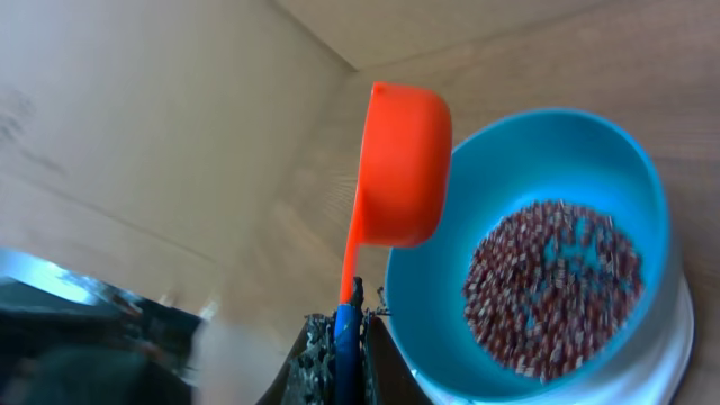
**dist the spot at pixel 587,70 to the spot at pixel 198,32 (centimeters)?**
Best guess: 80.1 centimeters.

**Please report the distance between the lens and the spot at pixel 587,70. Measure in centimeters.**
33.9 centimeters, roughly.

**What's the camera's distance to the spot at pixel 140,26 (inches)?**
Estimated at 31.1 inches.

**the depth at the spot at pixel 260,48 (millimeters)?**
Around 880 millimeters.

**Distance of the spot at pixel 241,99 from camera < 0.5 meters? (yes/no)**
No.

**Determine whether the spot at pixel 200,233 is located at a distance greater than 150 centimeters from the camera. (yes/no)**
No.

